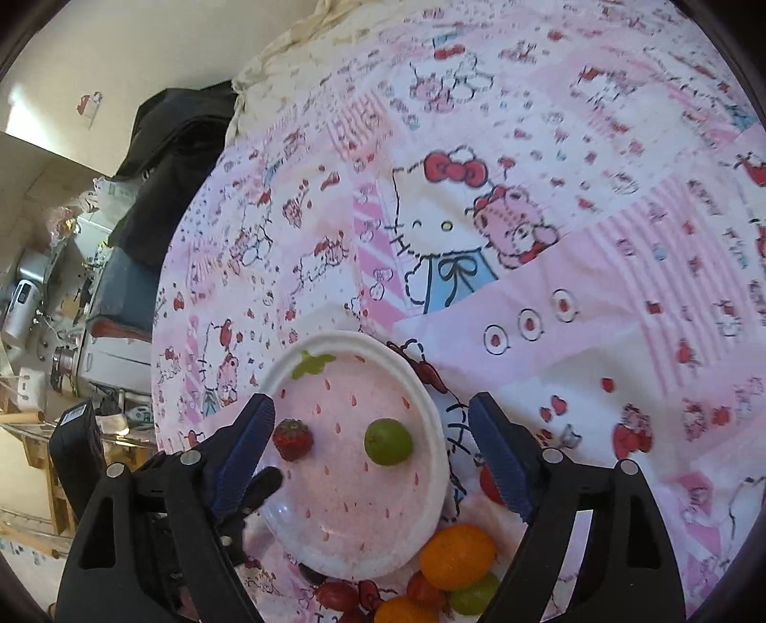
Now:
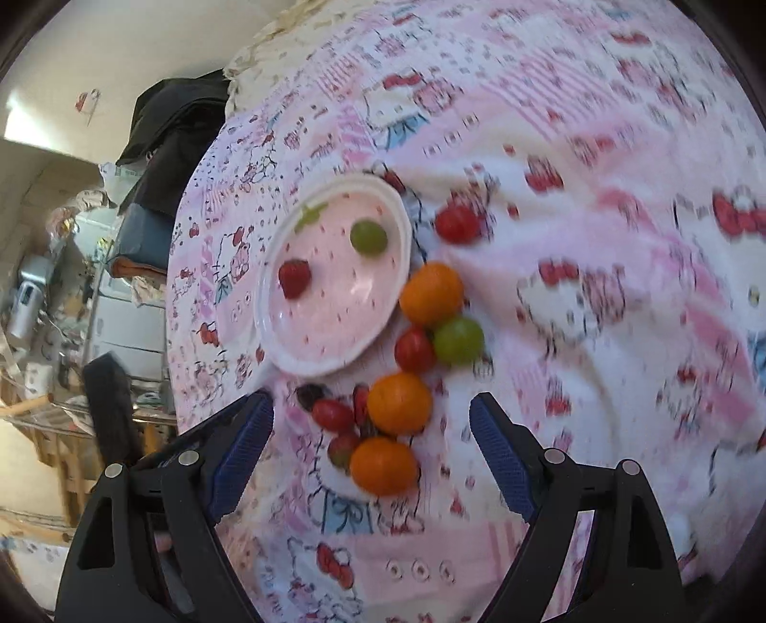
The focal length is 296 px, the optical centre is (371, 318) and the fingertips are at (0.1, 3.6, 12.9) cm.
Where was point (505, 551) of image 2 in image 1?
out of view
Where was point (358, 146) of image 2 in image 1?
[383, 289]
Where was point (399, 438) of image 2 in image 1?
out of view
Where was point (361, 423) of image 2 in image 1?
[366, 606]
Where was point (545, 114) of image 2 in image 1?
[673, 342]
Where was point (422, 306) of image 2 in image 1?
[441, 577]
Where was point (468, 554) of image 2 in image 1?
out of view
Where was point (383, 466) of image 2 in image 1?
out of view
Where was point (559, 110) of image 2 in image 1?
[692, 338]
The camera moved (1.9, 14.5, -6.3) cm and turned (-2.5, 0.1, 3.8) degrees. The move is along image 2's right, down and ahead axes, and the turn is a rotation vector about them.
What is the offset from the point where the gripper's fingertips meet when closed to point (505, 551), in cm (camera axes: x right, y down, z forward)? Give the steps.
Same point in image 1: out of view, so can't triangulate
Depth ≈ 11.6 cm
Right of the camera ≈ 7.6 cm
Down from the camera ≈ 13.2 cm
From the fingertips = (right, down, depth) − fingertips = (7.6, 13.2, 11.6) − (0.1, 3.6, 12.9) = (7.5, 9.6, -1.3) cm
Between the fingers? no
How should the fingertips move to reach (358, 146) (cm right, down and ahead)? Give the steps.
Same point in image 1: (383, 289)
Lens distortion: too large to triangulate
Depth ≈ 26.8 cm
Right of the camera ≈ -1.3 cm
Down from the camera ≈ -17.7 cm
From the fingertips = (right, down, depth) − fingertips = (-1.3, -17.7, 26.8) − (0.1, 3.6, 12.9) = (-1.4, -21.3, 13.9) cm
Between the fingers? no
